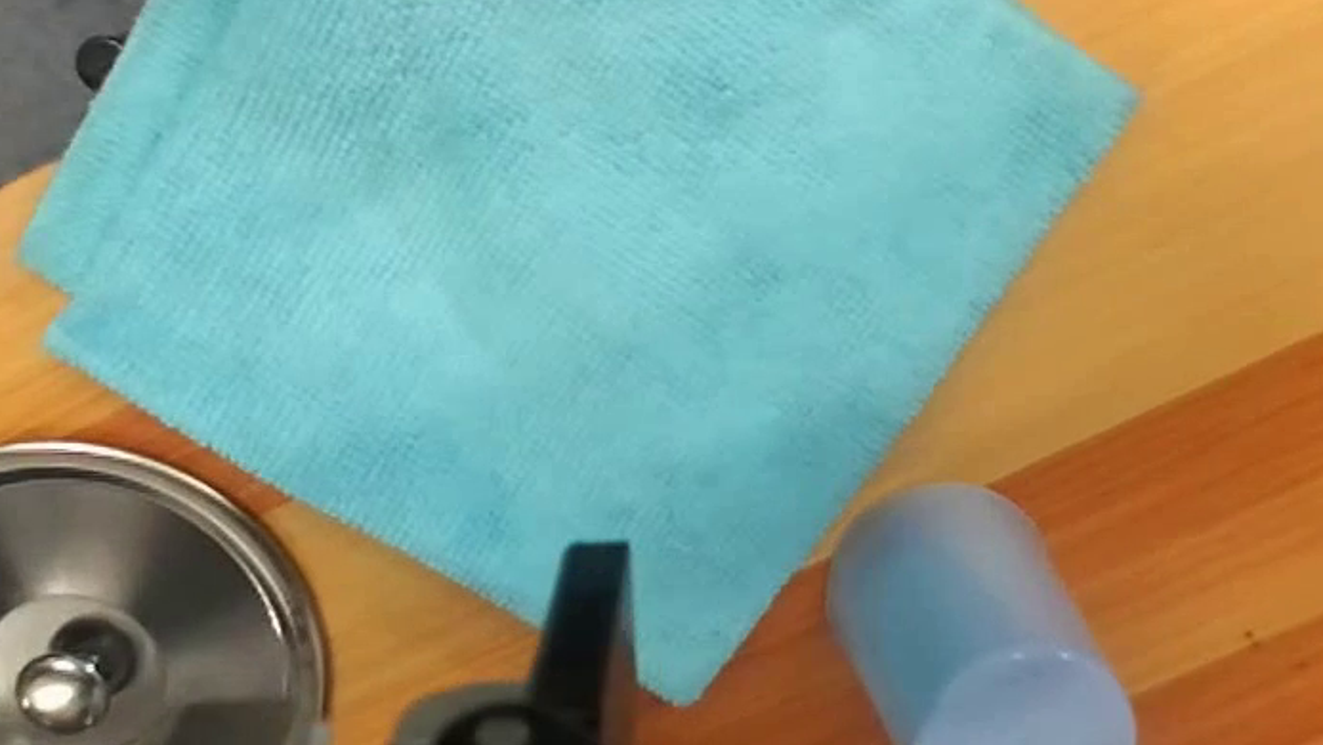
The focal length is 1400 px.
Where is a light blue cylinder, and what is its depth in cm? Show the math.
Position in the image: (997, 696)
Opposite edges: (882, 719), (1077, 614)
Apparent span = √((1077 - 882)² + (719 - 614)²) = 221 px
Physical span ≈ 4.0 cm
Distance = focal length · physical span / apparent span = 1400 · 4.0 / 221 = 25.3 cm
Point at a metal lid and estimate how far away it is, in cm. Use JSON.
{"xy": [63, 600], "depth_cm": 28.6}
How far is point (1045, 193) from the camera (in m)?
0.267
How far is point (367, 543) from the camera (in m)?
0.292
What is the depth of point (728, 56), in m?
0.252
